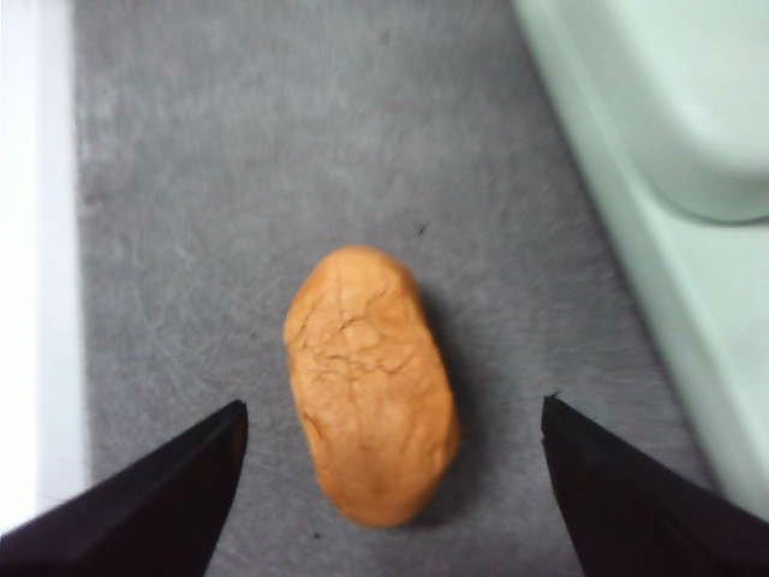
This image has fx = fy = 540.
In 3D, how far are the fingertips from the potato @ x=370, y=382?
Answer: 42 millimetres
